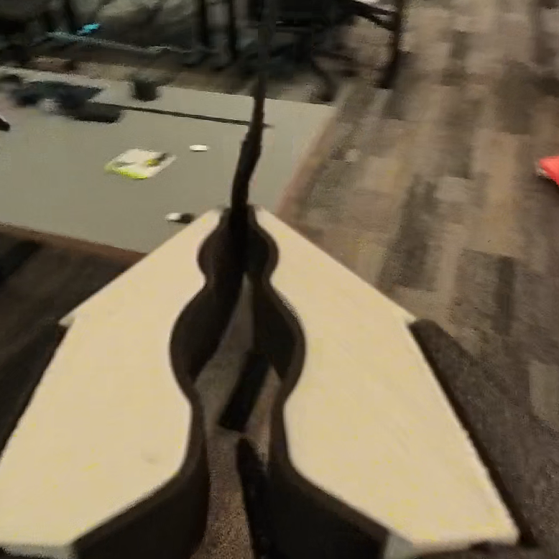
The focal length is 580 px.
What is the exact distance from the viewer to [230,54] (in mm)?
3648

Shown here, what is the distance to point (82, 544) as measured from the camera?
0.063m

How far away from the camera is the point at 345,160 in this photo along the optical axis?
8.854 feet

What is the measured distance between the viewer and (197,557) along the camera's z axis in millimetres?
1318

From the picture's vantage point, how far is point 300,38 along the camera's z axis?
3271 millimetres

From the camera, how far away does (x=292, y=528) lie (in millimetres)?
75

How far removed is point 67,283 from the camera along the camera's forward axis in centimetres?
202.7

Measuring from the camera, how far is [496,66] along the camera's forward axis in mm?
3553

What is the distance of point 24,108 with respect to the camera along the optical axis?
160.6 cm
